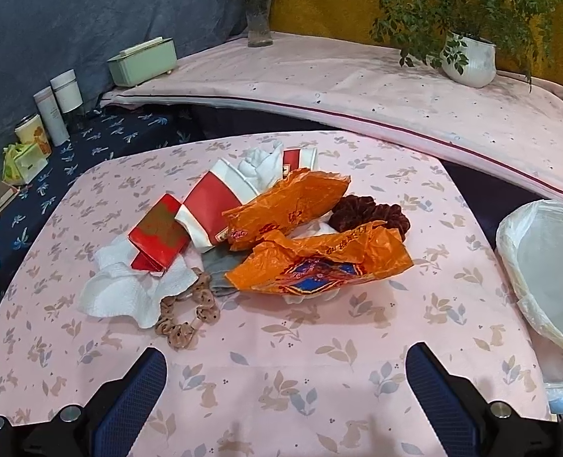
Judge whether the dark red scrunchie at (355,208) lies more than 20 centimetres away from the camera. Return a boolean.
True
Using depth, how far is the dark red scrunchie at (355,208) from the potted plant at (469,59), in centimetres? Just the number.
62.1
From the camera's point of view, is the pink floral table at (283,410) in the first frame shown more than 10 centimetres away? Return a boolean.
True
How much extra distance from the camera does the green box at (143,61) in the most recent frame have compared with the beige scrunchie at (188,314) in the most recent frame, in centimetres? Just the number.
46.3
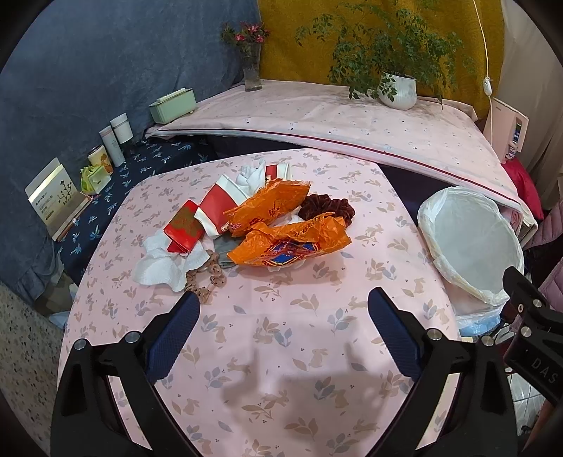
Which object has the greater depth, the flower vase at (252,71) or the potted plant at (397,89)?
flower vase
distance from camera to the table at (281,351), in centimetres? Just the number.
21.7
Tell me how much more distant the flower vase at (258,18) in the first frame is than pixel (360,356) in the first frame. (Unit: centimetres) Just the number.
73.5
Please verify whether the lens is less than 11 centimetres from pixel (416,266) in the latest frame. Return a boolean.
False
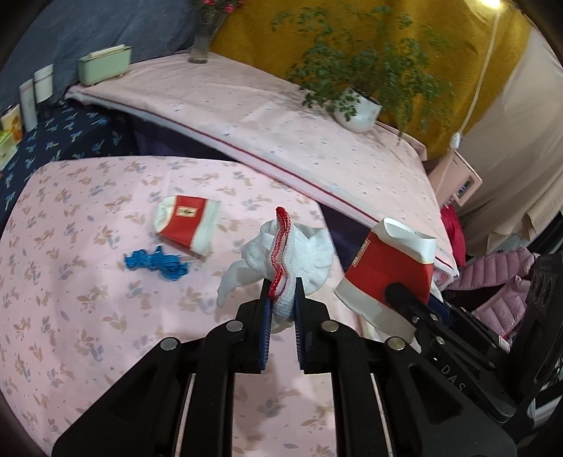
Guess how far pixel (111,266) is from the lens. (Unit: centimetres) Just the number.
21.8
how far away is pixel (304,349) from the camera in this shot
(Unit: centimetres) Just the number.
7.1
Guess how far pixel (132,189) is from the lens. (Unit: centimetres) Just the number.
29.3
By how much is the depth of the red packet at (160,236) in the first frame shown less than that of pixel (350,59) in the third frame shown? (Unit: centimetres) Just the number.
20.8
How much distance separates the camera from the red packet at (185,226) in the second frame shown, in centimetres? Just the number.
31.9
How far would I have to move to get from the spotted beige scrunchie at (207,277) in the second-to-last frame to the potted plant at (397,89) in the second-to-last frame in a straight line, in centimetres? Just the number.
81.7
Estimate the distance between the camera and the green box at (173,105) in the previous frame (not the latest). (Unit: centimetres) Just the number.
71.5
